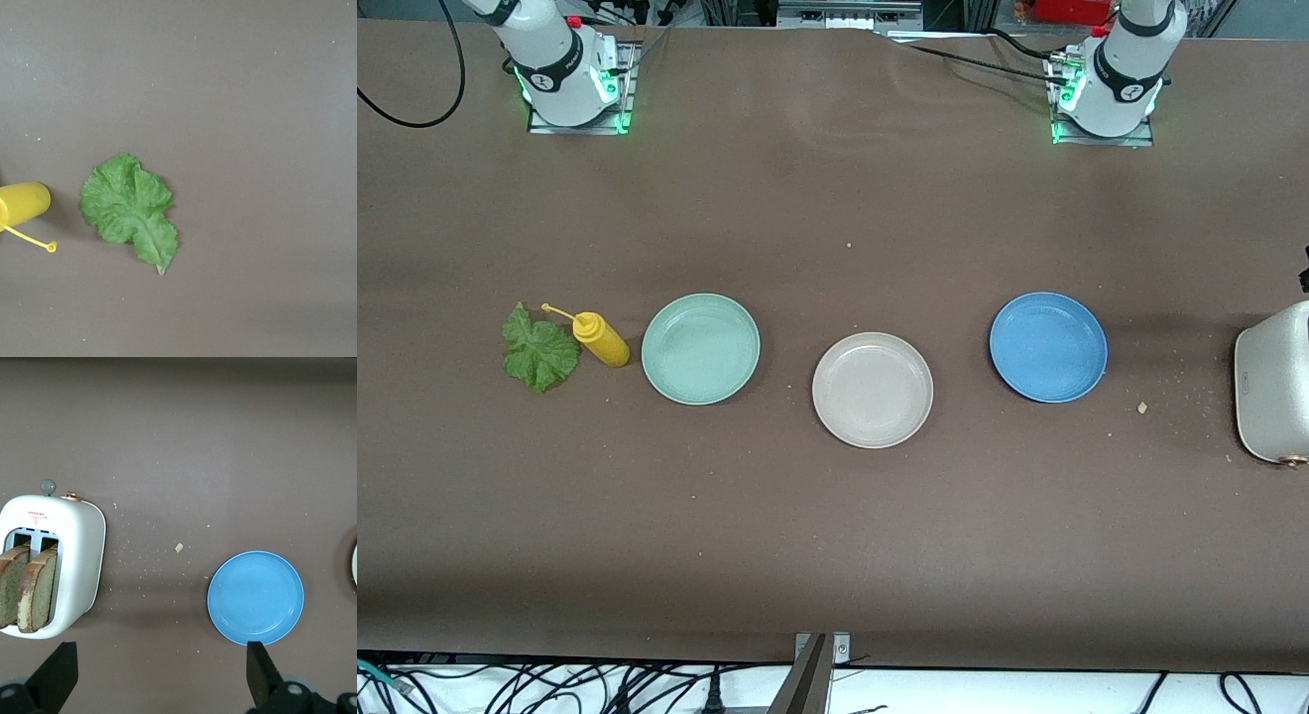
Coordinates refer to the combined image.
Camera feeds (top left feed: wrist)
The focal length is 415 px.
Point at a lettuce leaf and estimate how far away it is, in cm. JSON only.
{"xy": [132, 208], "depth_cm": 55.6}
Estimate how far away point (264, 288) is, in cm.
58.1
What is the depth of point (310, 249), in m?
0.567
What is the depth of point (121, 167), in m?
0.547
